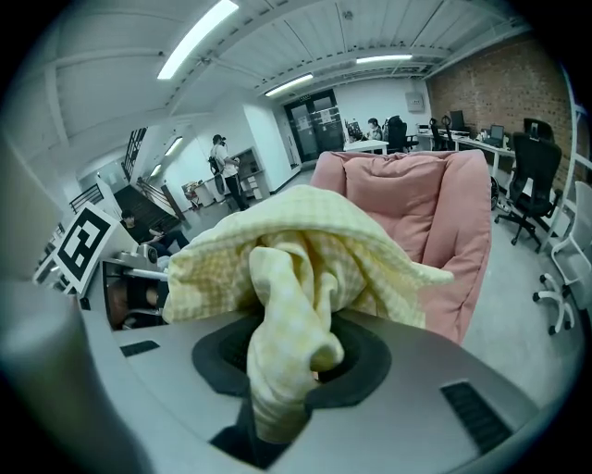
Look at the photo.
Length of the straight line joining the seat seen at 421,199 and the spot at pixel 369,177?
19.6 centimeters

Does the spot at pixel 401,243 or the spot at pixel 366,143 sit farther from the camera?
the spot at pixel 366,143

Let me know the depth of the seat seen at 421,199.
35.2 centimeters

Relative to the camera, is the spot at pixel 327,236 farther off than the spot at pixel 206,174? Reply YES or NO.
NO

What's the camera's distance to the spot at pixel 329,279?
8.4 centimeters

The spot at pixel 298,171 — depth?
466.3 centimeters

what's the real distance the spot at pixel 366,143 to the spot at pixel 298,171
312.1 centimeters

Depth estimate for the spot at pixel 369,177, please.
46.1 centimeters

